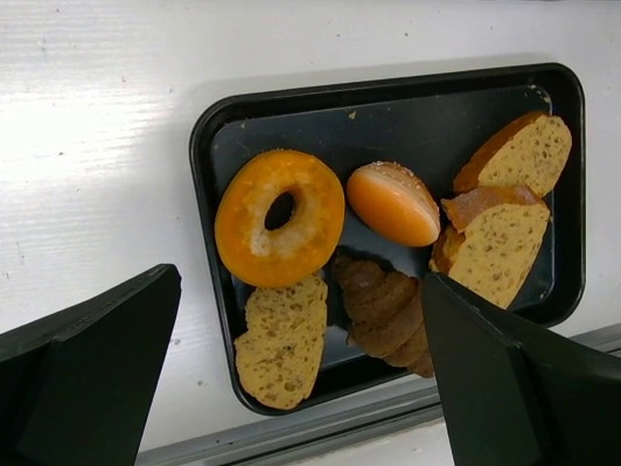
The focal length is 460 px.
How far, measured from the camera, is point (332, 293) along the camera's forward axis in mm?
372

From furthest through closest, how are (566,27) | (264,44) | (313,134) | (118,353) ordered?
(566,27) > (313,134) > (264,44) > (118,353)

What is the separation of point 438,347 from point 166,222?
24.0 centimetres

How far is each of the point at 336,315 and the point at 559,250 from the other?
234 millimetres

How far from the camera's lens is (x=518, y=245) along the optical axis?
0.374 m

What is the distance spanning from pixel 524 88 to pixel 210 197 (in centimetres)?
28.9

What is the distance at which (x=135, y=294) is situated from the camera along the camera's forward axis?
0.380ft

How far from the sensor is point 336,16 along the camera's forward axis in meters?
0.334

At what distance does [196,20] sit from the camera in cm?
30.5

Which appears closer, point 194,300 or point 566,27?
point 194,300

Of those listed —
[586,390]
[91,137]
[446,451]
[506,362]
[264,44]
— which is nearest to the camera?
[586,390]

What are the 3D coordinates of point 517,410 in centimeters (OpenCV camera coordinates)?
(3.7, 3.2, 8.1)

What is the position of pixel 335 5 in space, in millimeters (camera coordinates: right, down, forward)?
(18, -167, 332)

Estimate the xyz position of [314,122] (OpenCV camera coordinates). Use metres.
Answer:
(0.003, -0.083, 0.343)

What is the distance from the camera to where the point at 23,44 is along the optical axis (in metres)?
0.277

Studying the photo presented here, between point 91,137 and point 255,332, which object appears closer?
point 91,137

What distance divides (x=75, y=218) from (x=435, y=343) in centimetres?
26.0

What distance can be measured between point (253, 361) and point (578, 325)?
0.353m

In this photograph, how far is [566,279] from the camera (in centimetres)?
44.2

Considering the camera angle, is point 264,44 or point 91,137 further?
point 264,44

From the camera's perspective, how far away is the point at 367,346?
1.141 feet

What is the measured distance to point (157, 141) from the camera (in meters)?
0.311

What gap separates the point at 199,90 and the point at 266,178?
0.079 meters
